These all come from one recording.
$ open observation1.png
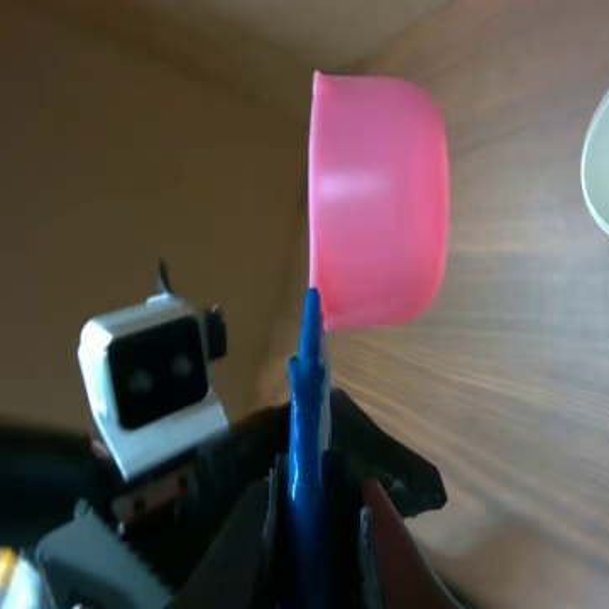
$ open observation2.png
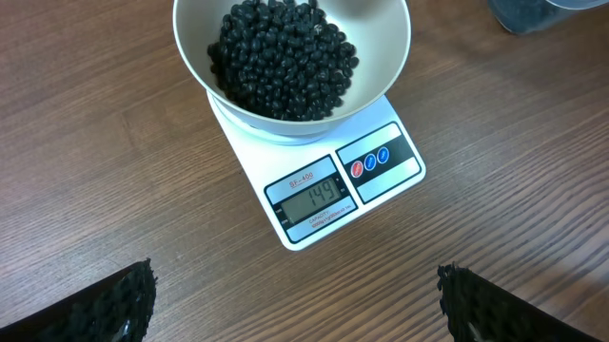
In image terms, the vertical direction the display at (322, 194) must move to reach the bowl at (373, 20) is up.
